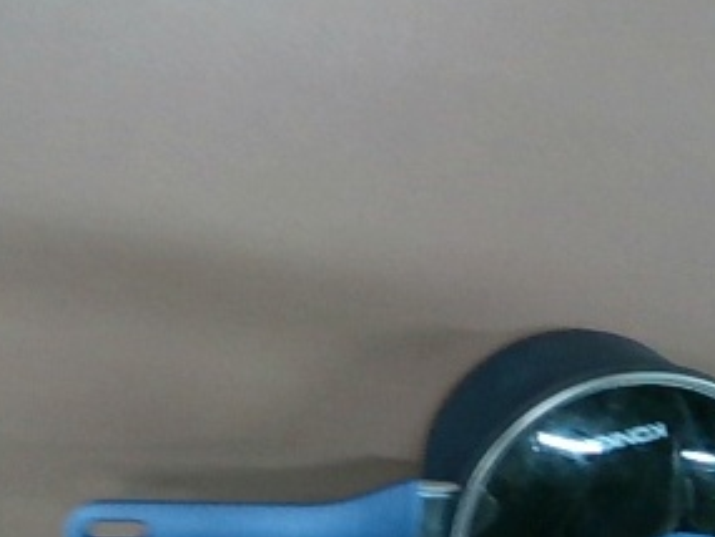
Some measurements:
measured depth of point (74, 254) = 47.8 centimetres.
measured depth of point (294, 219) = 49.4 centimetres.
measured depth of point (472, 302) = 52.0 centimetres.
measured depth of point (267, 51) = 47.3 centimetres.
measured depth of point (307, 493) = 52.7 centimetres.
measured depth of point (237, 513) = 42.6 centimetres.
